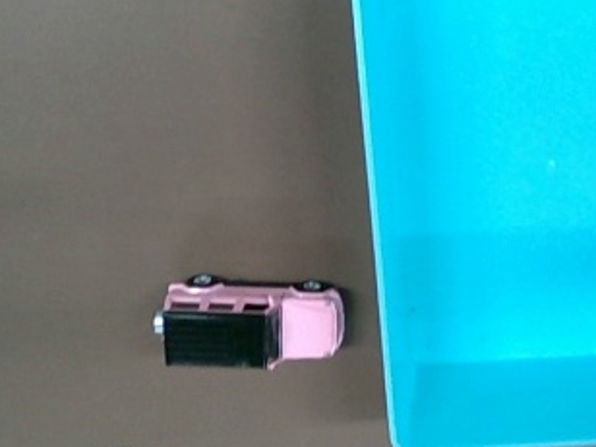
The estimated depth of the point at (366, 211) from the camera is 514 mm.
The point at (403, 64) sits 479 mm from the camera.
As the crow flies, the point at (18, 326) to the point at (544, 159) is 394 mm.
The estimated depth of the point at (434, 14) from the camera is 466 mm.
